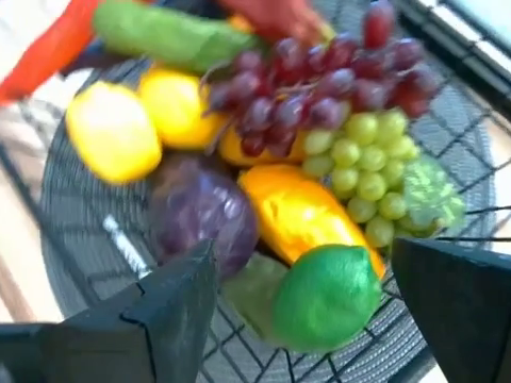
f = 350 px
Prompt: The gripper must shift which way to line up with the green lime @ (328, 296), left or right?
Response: Right

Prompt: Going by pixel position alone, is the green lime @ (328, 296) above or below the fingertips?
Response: Below

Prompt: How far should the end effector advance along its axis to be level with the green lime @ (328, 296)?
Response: 0.045 metres

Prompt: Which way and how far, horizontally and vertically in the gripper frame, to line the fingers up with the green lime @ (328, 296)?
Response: 0.016 metres to the right / 0.052 metres down

